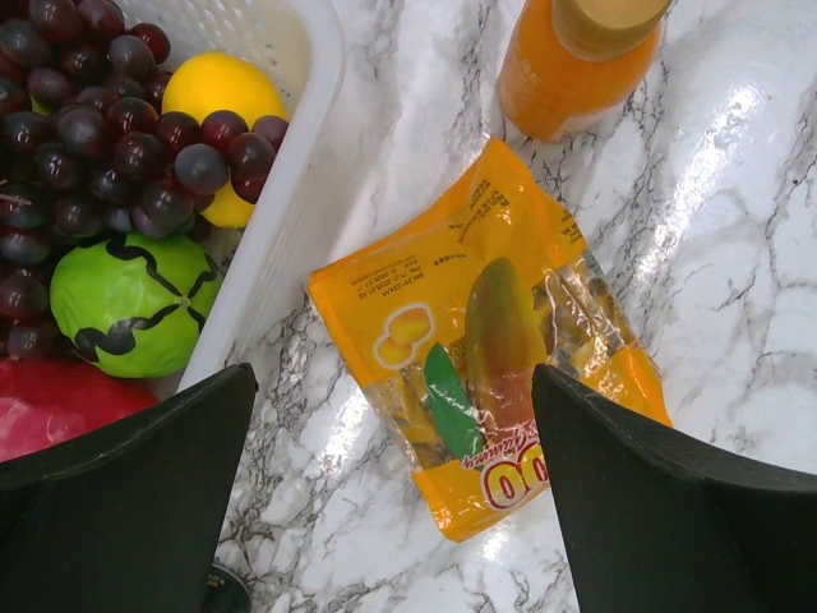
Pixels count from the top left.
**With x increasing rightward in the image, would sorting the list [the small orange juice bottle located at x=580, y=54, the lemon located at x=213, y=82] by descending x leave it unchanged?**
yes

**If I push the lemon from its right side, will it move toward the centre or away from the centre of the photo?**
away from the centre

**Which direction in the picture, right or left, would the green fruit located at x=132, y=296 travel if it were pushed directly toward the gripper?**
right

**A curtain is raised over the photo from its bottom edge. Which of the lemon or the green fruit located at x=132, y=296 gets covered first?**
the green fruit

